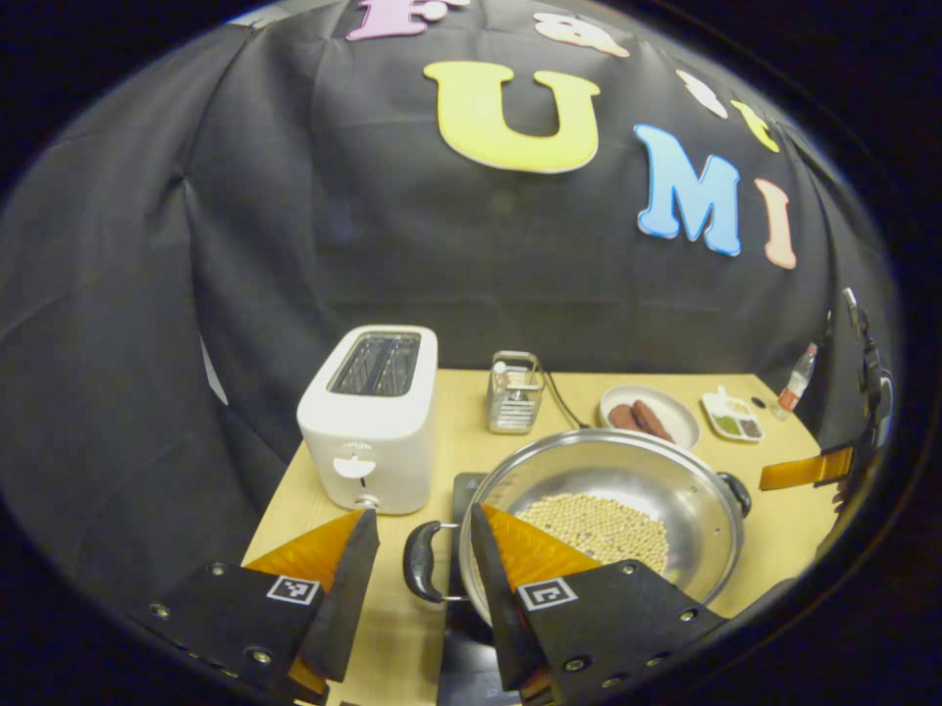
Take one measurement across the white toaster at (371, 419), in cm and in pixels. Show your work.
Actual size: about 12.7 cm
Opposite edges: (297, 418), (433, 420)
Apparent size = sqrt((433 - 297)^2 + (420 - 418)^2) = 136 px
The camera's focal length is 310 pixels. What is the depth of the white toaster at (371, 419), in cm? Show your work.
Distance from the camera = focal length * actual size / apparent size = 310 * 12.7 / 136 = 28.9 cm
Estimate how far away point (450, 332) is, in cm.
64.1
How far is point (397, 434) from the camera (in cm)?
26.6
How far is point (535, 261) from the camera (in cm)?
56.5
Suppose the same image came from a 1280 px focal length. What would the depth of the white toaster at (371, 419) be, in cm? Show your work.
Distance from the camera = focal length * actual size / apparent size = 1280 * 12.7 / 136 = 119.5 cm
